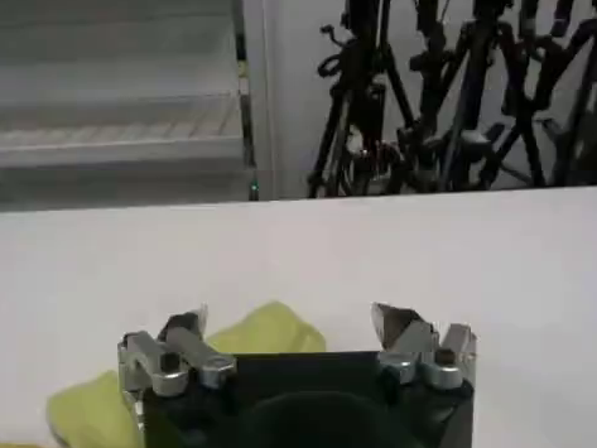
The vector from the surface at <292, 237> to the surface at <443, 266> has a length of 5.0 inches.
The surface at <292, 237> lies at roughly 14.6 inches from the camera.
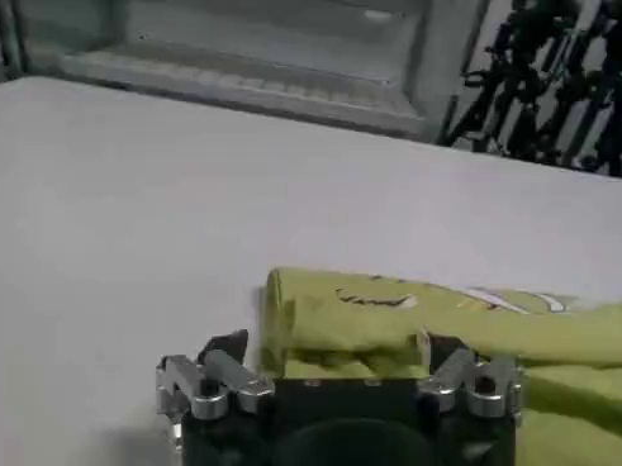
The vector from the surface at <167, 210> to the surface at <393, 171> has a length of 11.1 inches.
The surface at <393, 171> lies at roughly 20.3 inches from the camera.
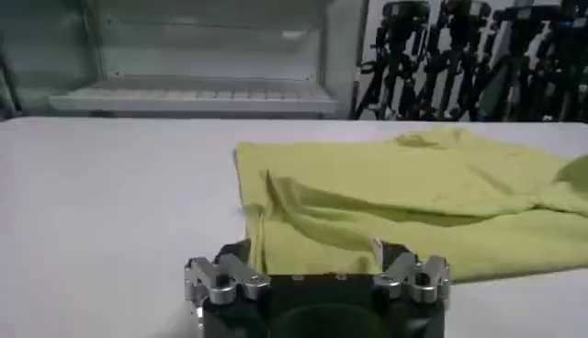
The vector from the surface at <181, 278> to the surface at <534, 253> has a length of 11.5 inches.
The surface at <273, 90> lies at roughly 46.0 inches from the camera.
